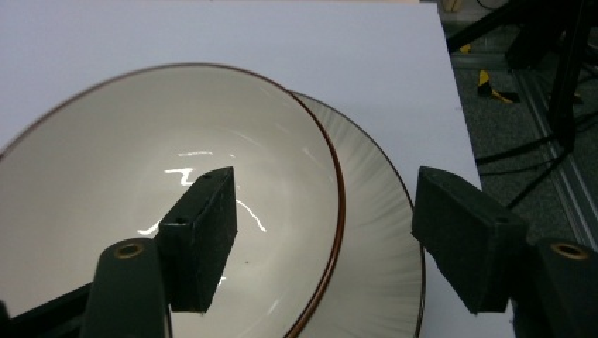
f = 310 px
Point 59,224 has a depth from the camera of 0.11 m.
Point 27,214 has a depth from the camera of 0.10 m.
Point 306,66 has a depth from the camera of 0.22 m.
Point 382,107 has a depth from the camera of 0.19 m.
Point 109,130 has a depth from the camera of 0.12 m.
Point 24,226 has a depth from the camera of 0.10 m.
